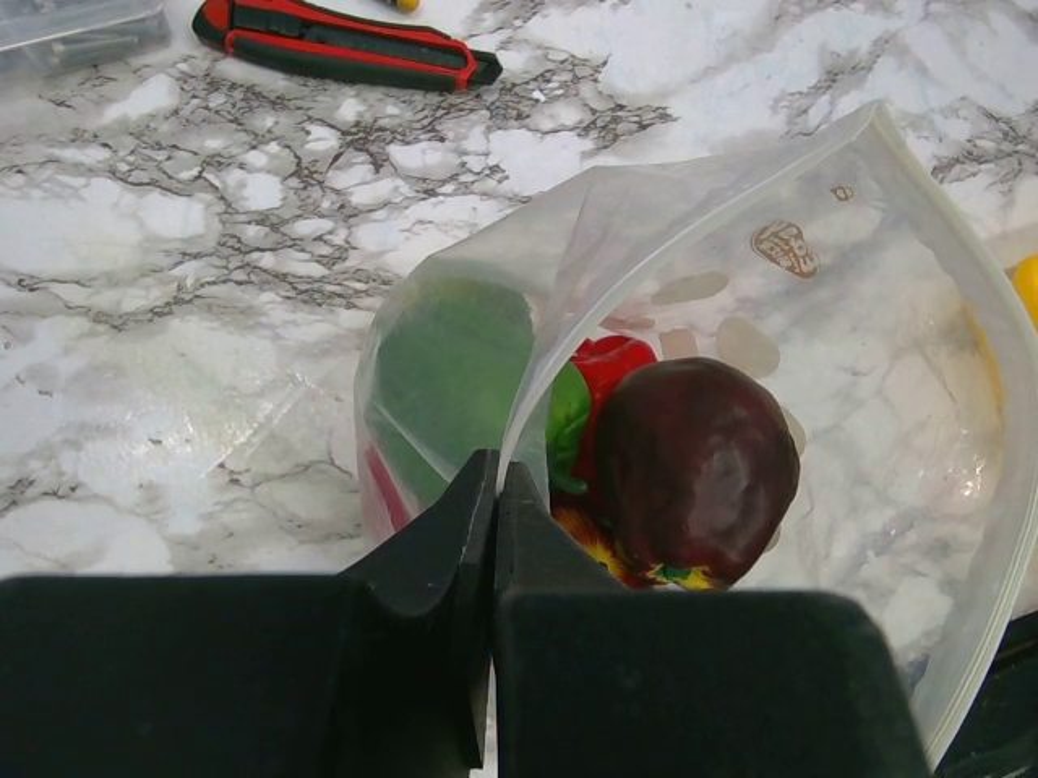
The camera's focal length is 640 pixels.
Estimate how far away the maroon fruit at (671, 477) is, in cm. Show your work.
Real span ≈ 6.8 cm
Opposite edges: (602, 493), (795, 451)
Apparent span = √((795 − 602)² + (493 − 451)²) = 198 px
Depth = focal length × real span ÷ apparent span = 640 × 6.8 ÷ 198 = 22.0 cm
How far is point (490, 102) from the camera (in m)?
0.374
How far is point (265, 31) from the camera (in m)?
0.327
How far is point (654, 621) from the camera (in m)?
0.031
